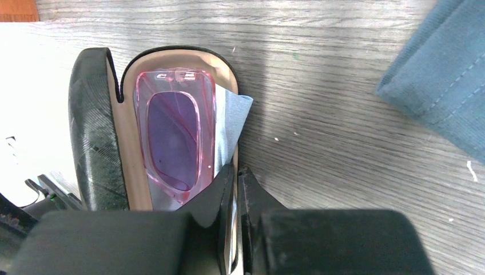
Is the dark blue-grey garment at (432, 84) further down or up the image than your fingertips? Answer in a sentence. In the image, the dark blue-grey garment at (432, 84) appears further up.
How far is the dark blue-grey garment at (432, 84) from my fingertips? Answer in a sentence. Measured at the fingertips, my distance to the dark blue-grey garment at (432, 84) is 10.3 centimeters.
